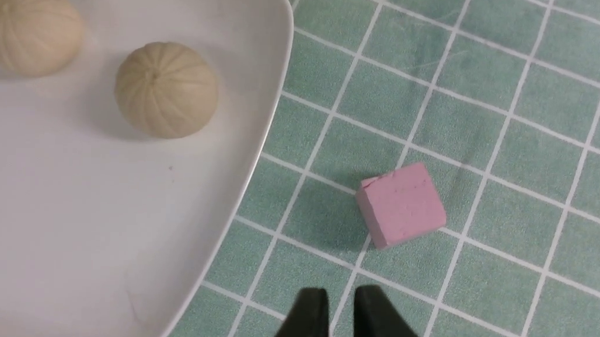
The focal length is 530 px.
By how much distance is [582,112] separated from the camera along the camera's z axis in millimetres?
317

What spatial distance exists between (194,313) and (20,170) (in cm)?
12.6

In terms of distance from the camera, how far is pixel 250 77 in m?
0.305

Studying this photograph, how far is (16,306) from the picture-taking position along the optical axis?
0.281 m

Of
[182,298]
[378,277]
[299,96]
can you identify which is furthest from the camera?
[299,96]

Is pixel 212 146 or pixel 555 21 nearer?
pixel 212 146

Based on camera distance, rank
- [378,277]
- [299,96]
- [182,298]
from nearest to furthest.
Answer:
1. [182,298]
2. [378,277]
3. [299,96]

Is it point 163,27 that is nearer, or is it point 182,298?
point 182,298

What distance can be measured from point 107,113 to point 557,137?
0.860 feet

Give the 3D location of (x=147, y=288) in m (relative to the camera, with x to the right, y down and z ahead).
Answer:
(-0.080, 0.063, 0.278)

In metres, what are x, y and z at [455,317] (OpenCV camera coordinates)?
(0.086, 0.082, 0.287)

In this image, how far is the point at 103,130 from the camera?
304 millimetres

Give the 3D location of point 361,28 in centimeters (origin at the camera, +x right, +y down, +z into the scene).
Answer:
(3.8, -8.7, 33.4)

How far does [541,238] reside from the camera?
0.297 metres

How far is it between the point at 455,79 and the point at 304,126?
0.097 meters

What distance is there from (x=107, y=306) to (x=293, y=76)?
0.550ft

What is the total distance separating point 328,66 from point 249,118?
6.4cm

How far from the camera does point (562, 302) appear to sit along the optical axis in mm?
288

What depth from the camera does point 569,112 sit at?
1.040ft

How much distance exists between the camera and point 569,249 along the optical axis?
0.295 meters

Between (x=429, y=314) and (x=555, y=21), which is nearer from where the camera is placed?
(x=429, y=314)

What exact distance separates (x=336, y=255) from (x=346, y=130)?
0.246 ft

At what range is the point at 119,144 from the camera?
30.2 cm
